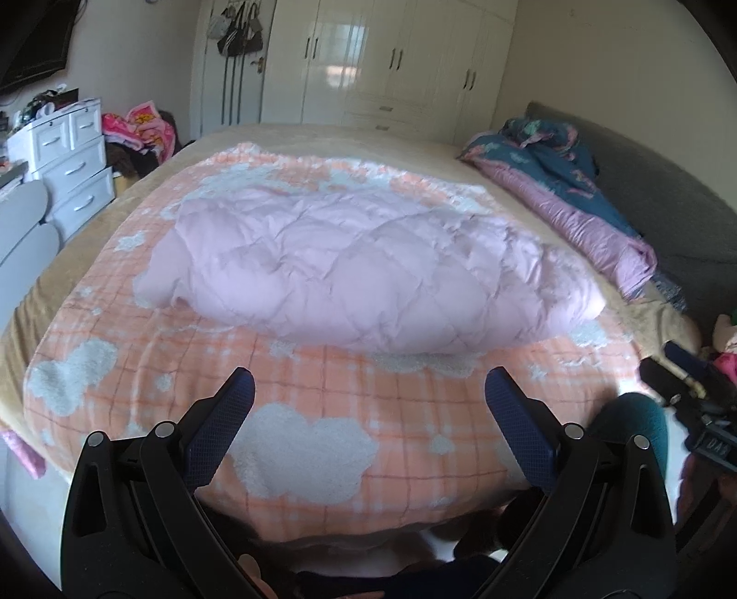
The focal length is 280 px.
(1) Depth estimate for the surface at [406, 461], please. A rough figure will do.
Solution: 9in
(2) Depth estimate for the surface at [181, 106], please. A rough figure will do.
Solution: 83in
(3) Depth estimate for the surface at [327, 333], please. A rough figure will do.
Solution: 10in
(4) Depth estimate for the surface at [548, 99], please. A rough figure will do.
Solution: 67in
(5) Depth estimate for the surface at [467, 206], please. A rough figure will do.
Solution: 30in
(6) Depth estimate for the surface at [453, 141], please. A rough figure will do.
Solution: 105in
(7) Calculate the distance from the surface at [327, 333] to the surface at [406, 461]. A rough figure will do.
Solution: 6in
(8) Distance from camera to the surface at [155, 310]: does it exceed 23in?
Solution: no
